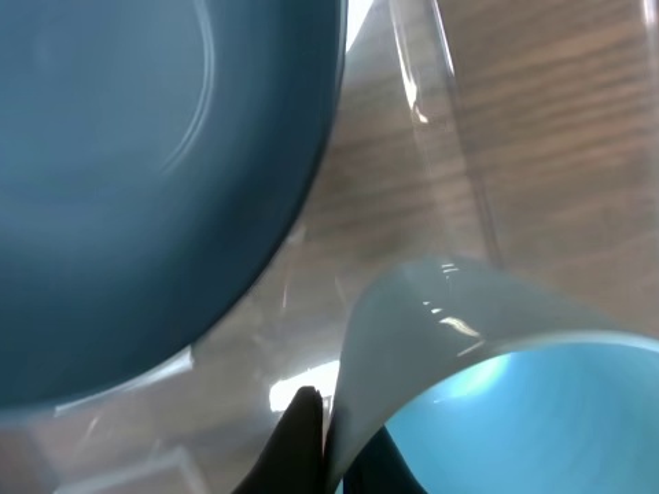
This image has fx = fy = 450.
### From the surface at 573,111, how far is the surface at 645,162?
4.0 cm

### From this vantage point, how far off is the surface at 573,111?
17.8 cm

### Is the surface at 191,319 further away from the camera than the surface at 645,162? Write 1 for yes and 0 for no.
0

